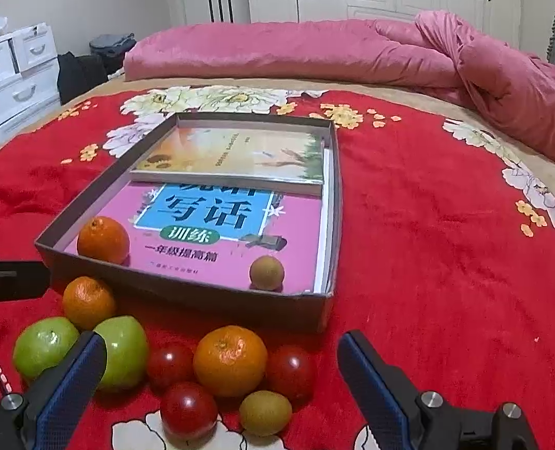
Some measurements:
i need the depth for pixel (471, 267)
Around 0.234m.
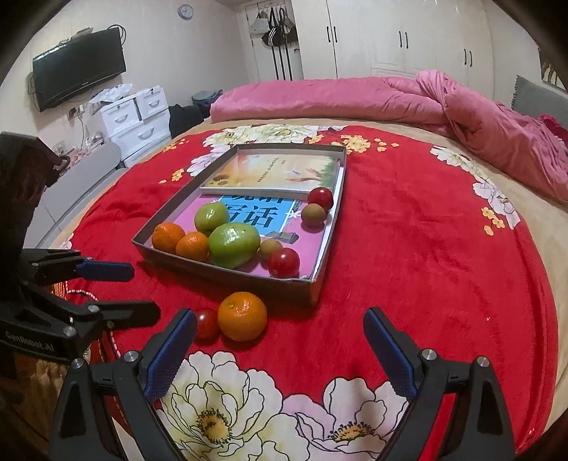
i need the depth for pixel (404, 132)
Around 0.499m.
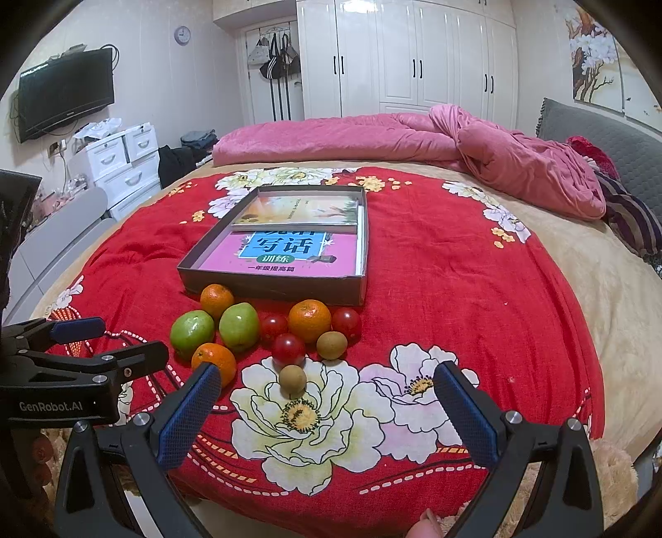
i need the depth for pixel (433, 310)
Around 0.250m.
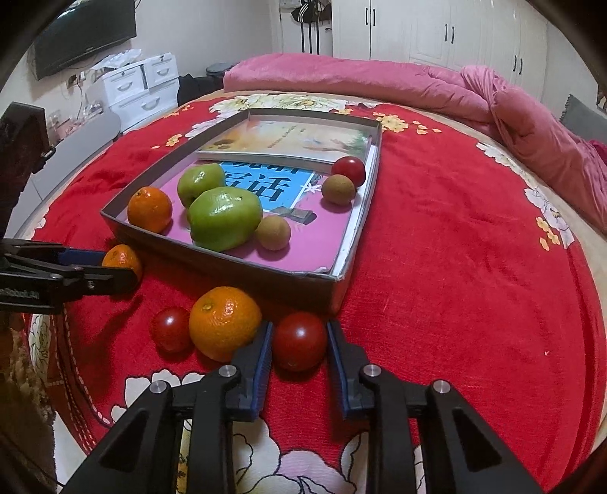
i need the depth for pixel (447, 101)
Around 0.450m.
